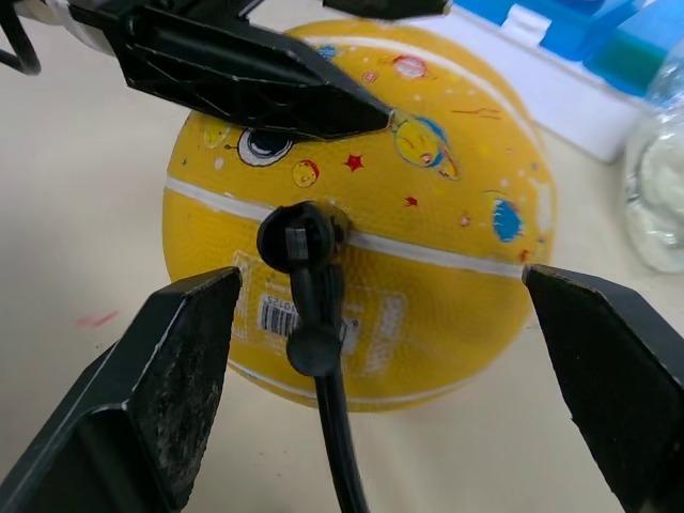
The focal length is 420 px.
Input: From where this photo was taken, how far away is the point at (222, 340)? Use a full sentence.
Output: The point at (222, 340) lies at roughly 93 millimeters from the camera.
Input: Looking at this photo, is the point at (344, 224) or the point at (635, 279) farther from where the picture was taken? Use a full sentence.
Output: Of the point at (344, 224) and the point at (635, 279), the one with the larger depth is the point at (635, 279).
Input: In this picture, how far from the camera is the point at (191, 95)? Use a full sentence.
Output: As far as I can tell, the point at (191, 95) is 120 millimeters from the camera.
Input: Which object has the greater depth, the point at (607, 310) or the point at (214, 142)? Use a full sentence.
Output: Of the point at (607, 310) and the point at (214, 142), the one with the larger depth is the point at (214, 142).
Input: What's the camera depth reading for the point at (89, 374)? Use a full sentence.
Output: From the viewpoint of this photo, the point at (89, 374) is 60 millimeters away.
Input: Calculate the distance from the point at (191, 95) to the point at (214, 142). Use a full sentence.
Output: A straight line from the point at (191, 95) to the point at (214, 142) would be 17 millimeters long.
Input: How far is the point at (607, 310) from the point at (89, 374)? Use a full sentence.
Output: Measured in 3D, the distance from the point at (607, 310) to the point at (89, 374) is 83 millimeters.
